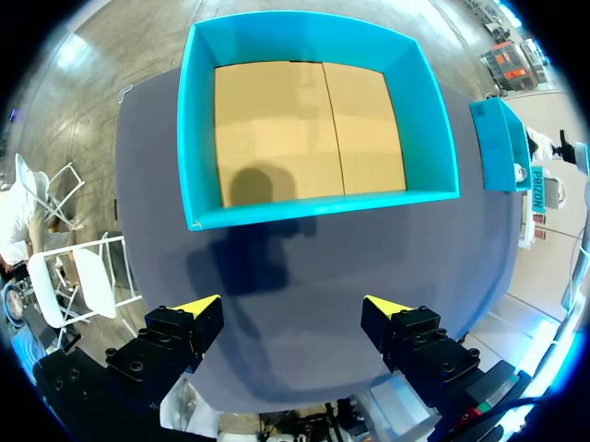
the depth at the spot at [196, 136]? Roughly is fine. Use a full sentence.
In camera coordinates, the spot at [196, 136] has a depth of 202 mm.
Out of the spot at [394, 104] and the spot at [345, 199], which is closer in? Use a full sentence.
Between the spot at [394, 104] and the spot at [345, 199], the one closer to the camera is the spot at [345, 199].
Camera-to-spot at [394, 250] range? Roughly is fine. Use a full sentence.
Looking through the camera, the spot at [394, 250] is about 374 mm away.
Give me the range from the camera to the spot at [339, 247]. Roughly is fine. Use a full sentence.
Seen from the camera, the spot at [339, 247] lies at a depth of 353 mm.
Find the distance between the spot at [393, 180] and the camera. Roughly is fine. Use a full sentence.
The spot at [393, 180] sits 346 mm from the camera.
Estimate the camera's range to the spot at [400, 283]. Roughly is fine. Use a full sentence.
The camera sees the spot at [400, 283] at a depth of 391 mm.
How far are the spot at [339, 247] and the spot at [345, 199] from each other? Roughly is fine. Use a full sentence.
The spot at [339, 247] and the spot at [345, 199] sit about 139 mm from each other.
